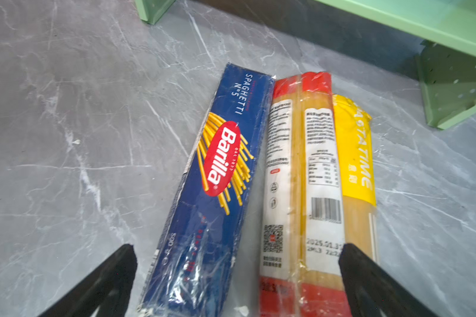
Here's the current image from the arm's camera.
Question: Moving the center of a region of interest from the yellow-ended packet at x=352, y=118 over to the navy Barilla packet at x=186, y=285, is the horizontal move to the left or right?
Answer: left

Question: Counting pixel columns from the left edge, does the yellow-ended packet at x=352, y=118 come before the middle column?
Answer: no

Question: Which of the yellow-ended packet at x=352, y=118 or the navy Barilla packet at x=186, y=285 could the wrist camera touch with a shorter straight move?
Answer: the navy Barilla packet

